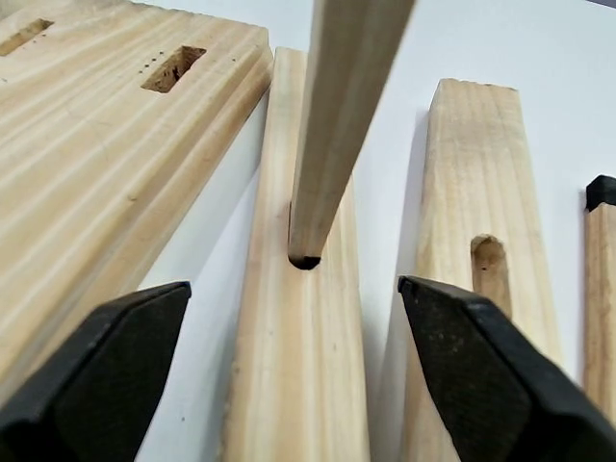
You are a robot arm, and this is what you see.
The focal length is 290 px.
Going straight from the socketed leg at pixel (298, 366) to the spot at pixel (220, 236) covers 0.074m.
From the camera, the spot at pixel (117, 74) is more distant than the socketed leg at pixel (298, 366) by 0.055m.
Between the spot at pixel (263, 355) and the spot at pixel (379, 338), the distance is 0.051m.
The scene depth at the spot at pixel (154, 378) is 0.077m.
The spot at pixel (117, 74) lies at a distance from the spot at pixel (38, 93) of about 0.035m.
The segment joining the spot at pixel (154, 378) and the spot at pixel (472, 110) has a length of 0.187m.
The spot at pixel (38, 93) appears at a camera distance of 0.130m.
